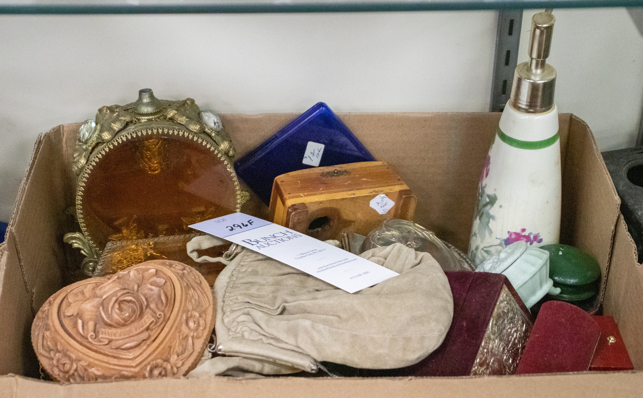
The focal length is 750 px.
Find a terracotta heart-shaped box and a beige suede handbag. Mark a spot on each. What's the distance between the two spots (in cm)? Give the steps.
Terracotta heart-shaped box: pixel (125, 324), depth ≈ 51.1 cm
Beige suede handbag: pixel (323, 314), depth ≈ 53.7 cm
Difference across the image ≈ 13.5 cm
Depth difference = 53.7 - 51.1 = 2.6 cm
Distance = sqrt(difference across the image^2 + depth difference^2) = sqrt(13.5^2 + 2.6^2) = 13.7 cm
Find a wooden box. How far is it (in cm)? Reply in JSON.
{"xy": [339, 199], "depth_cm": 66.6}
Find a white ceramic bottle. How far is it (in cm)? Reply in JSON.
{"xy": [523, 160], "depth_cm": 62.2}
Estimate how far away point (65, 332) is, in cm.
51.1
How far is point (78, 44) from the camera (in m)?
0.691
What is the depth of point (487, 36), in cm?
71.1
